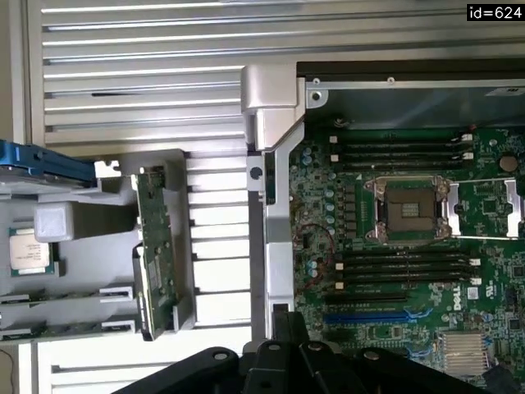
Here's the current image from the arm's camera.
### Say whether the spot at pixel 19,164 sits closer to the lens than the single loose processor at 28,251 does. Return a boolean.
True

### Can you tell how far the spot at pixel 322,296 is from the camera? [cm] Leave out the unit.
35.7

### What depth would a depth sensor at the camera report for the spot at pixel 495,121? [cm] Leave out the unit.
33.6

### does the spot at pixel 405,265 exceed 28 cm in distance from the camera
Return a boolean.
True

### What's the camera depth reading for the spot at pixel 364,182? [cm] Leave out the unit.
36.2

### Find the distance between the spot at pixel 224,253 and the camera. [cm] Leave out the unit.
37.5

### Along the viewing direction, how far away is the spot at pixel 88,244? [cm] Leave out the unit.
36.7

